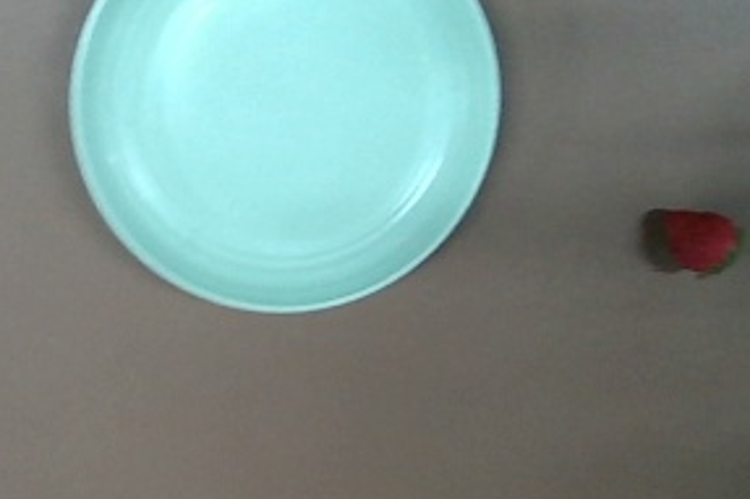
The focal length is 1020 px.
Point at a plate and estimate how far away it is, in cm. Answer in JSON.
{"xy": [286, 82], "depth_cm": 49.0}
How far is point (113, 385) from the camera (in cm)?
54.7
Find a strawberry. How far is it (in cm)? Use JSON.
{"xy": [685, 239], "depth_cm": 48.7}
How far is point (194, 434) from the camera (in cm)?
55.4
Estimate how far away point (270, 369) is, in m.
0.541
